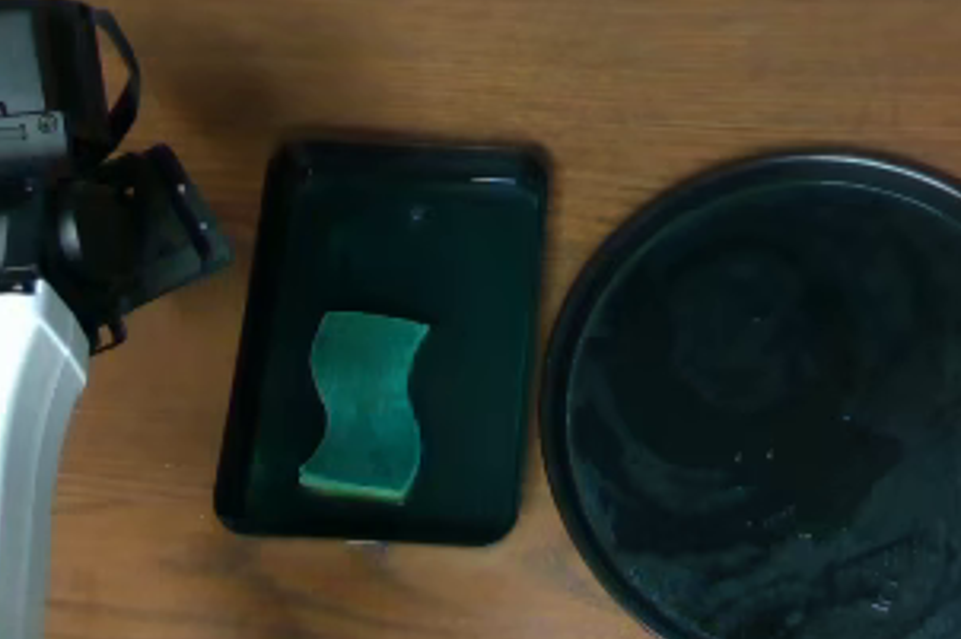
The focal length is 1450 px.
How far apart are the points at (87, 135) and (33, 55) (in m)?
0.041
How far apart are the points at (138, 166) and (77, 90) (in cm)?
10.5
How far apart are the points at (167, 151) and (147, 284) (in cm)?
7.3
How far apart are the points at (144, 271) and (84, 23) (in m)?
0.138
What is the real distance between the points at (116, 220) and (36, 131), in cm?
4.6
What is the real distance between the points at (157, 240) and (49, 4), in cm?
14.3
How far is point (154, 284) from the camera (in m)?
0.693
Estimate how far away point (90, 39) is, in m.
0.599
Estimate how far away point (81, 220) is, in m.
0.522
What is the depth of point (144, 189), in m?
0.692
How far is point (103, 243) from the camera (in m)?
0.545
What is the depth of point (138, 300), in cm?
69.1
